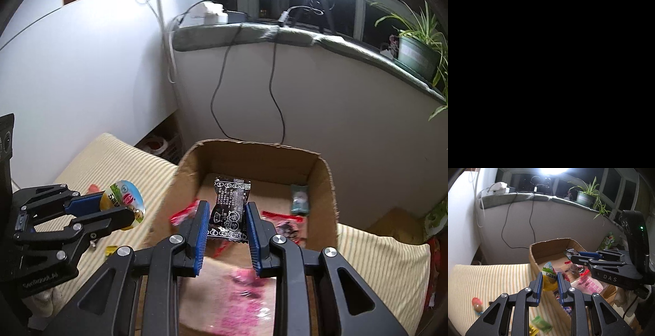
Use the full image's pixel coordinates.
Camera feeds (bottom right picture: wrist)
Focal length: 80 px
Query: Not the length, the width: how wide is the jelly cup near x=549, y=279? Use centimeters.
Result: roughly 2.0 cm
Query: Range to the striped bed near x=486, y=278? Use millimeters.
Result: roughly 165 mm
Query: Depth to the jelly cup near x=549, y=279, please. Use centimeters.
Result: roughly 11.0 cm
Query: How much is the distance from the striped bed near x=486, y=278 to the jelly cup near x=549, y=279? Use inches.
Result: roughly 7.5 in
